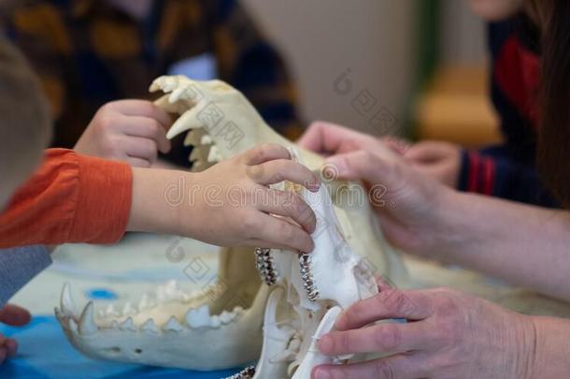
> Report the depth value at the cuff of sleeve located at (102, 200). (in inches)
Roughly 44 inches.
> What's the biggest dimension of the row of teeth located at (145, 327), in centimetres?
Around 18 centimetres, longest side.
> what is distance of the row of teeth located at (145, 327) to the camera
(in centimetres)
127 centimetres, roughly.
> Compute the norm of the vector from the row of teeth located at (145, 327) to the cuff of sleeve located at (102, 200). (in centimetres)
About 19 centimetres apart.
